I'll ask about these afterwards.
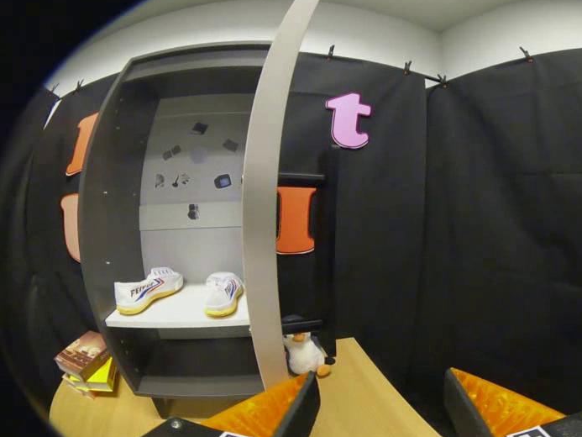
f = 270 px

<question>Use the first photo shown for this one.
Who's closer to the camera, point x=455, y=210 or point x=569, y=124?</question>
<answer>Point x=569, y=124.</answer>
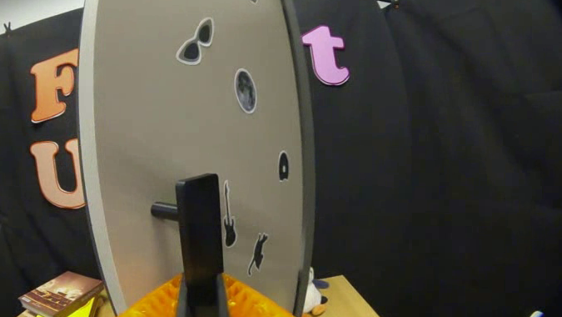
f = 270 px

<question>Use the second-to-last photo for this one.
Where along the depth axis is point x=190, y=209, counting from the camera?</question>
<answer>72.6 cm.</answer>
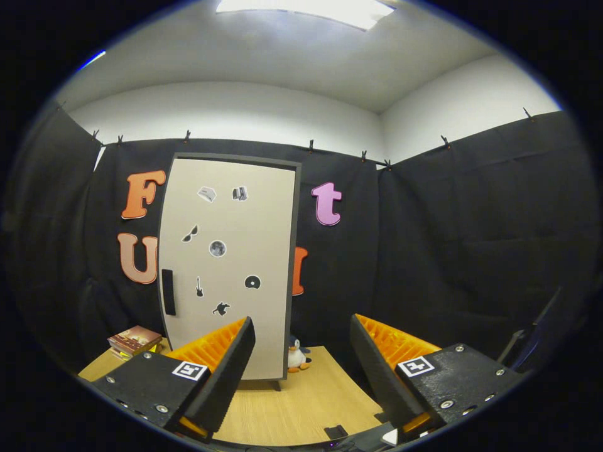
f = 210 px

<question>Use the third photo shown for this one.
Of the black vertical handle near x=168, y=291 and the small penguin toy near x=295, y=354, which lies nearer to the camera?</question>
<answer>The black vertical handle.</answer>
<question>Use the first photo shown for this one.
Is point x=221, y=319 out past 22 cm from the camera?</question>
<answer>Yes.</answer>
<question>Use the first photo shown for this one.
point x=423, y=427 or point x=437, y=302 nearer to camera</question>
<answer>Point x=423, y=427.</answer>
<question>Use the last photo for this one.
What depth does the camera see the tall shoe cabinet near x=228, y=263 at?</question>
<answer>40.8 cm.</answer>
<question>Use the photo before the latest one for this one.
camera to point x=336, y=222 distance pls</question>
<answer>100.3 cm.</answer>
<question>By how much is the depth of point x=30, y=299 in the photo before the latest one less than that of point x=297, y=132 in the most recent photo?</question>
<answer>91.6 cm.</answer>
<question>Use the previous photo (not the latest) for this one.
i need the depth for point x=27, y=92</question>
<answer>68.9 cm.</answer>
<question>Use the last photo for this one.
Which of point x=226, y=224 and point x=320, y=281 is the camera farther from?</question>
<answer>Point x=320, y=281.</answer>
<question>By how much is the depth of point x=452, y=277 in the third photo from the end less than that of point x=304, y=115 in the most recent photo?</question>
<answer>48.4 cm.</answer>
